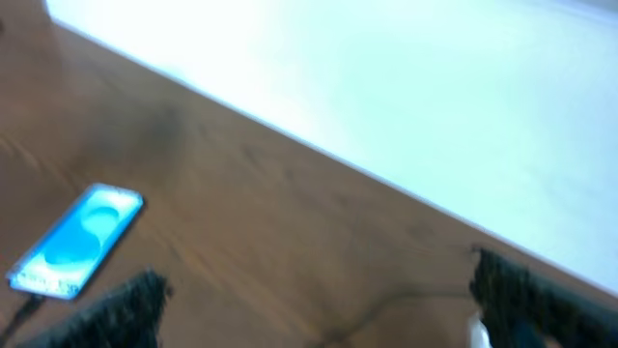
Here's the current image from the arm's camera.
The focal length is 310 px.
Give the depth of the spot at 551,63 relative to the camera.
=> Roughly 41.2 cm.
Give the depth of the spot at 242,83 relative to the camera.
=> Roughly 65.7 cm.
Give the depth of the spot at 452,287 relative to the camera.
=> Roughly 46.5 cm.
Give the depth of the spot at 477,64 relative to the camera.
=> Roughly 45.0 cm.
